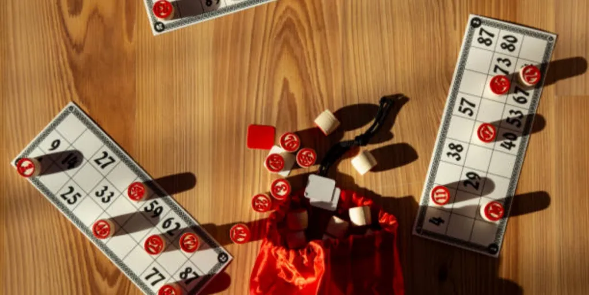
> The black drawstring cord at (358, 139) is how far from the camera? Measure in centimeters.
70
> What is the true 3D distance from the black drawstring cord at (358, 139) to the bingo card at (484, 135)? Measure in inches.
4
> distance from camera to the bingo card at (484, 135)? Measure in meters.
0.69
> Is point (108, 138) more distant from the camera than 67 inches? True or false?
False
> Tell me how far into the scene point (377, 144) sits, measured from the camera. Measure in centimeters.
71
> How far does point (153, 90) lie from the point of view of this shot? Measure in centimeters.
72
